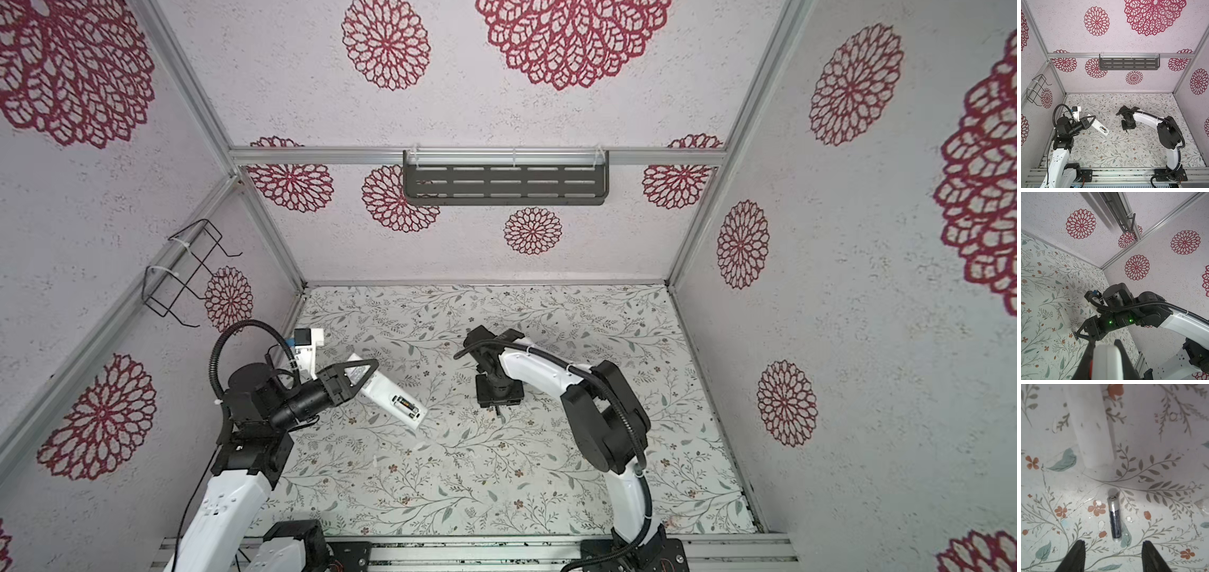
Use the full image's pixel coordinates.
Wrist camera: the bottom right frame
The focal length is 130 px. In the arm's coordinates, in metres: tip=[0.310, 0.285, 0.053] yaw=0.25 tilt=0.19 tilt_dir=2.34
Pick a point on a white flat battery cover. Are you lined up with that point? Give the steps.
White flat battery cover: pixel (1089, 420)
Where the gripper would land: (1115, 518)
Gap right in the image ≈ -0.018 m
Gap up in the image ≈ 0.082 m
Image right, in the arm's axes = (cos(yaw), sin(yaw)) = (cos(0.25), sin(0.25)) = (0.969, 0.247)
Image up, in the arm's axes = (-sin(yaw), cos(yaw)) = (-0.247, 0.969)
Move = gap right * image right + gap up * image up = -0.018 * (0.969, 0.247) + 0.082 * (-0.247, 0.969) = (-0.038, 0.075) m
Target = tip + move = (0.310, 0.285) + (-0.038, 0.075) = (0.272, 0.360) m
Distance to move = sqrt((-0.038)^2 + 0.075^2) = 0.084 m
Lined up (within 0.02 m)? 0.084 >= 0.02, so no
